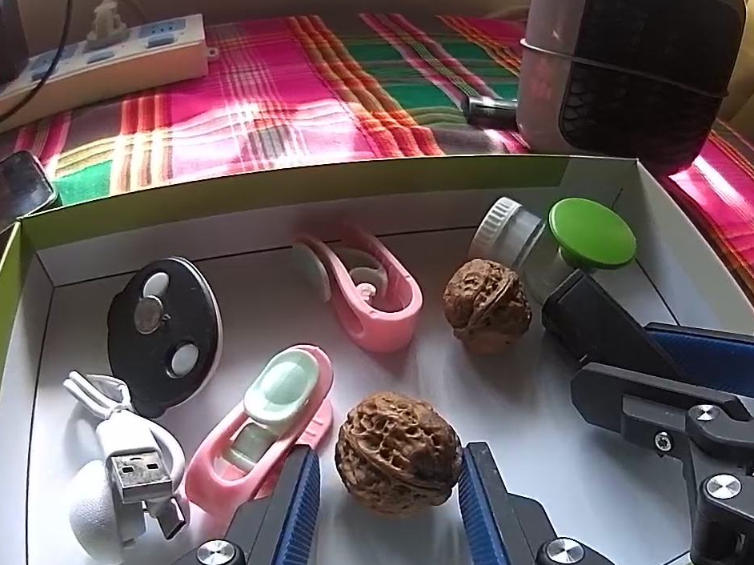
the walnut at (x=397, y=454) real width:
30 mm
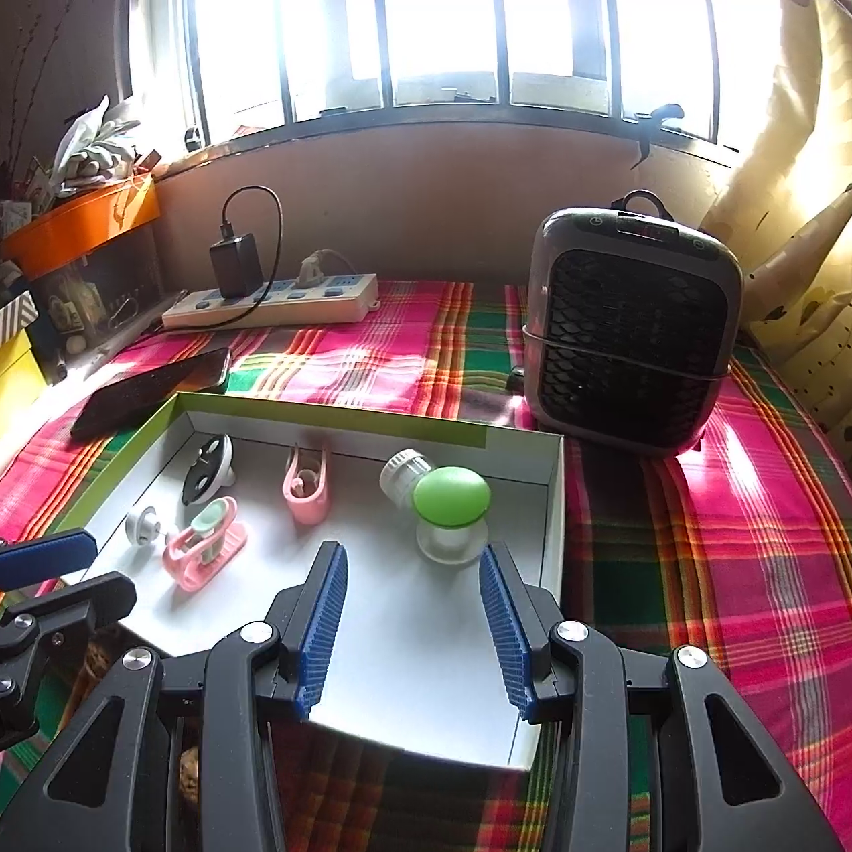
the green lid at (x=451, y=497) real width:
32 mm
